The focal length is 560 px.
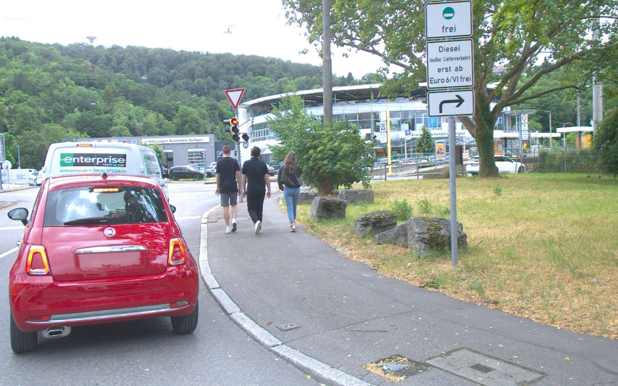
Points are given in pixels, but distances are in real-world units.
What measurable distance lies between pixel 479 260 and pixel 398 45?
2893 millimetres

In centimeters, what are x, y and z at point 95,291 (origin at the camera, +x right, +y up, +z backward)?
(-267, -117, -696)

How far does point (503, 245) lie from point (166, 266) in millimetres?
5777

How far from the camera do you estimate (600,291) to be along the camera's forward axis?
5.86 metres

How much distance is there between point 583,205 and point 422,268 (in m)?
7.88

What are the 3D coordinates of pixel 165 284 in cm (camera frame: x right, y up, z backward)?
(-125, -76, -486)

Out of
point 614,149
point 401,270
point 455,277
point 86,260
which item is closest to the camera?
point 86,260

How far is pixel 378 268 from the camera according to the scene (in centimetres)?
795

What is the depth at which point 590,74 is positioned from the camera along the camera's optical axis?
25780 millimetres

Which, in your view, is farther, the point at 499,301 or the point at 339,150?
the point at 339,150

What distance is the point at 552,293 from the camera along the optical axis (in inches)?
227

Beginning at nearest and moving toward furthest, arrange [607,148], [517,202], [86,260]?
[86,260], [517,202], [607,148]

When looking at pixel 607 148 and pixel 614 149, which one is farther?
pixel 607 148

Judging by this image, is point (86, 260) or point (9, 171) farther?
point (9, 171)

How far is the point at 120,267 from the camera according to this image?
4763mm

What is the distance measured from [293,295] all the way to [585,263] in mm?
3653

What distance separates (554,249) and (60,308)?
598 centimetres

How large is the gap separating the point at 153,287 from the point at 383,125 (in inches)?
1509

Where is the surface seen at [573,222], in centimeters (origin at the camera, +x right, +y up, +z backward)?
(499, -52, -1052)

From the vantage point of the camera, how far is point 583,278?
6.35m

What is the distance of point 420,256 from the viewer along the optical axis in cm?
770

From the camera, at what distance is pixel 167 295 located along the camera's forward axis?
4.86 m

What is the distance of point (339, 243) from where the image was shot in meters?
10.0
